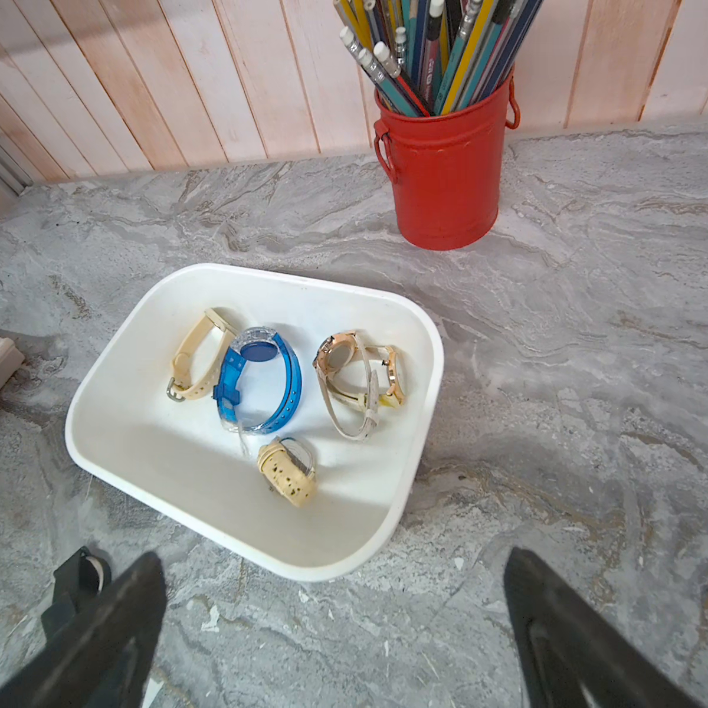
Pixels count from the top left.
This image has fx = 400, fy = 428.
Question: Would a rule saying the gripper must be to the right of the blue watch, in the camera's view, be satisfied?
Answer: Yes

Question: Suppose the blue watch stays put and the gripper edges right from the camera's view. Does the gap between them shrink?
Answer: No

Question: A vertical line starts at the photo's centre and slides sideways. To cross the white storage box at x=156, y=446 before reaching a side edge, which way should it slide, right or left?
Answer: Left

